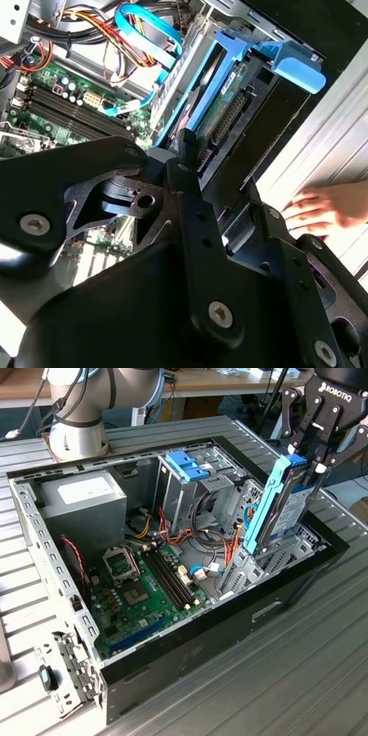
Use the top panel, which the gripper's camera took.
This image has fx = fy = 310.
The disk near 226,108 appears at a camera distance of 147 mm.
distance from the point at 48,117 to the disk near 226,108 is roughly 318 mm
The actual distance between the point at 367,271 and the point at 314,176 is close to 211 mm.
Comparing how far the point at 48,117 and the point at 225,157 are from the camera, the farther is the point at 48,117.
A string stretched from the point at 225,157 to the point at 64,108 would measure 309 mm.
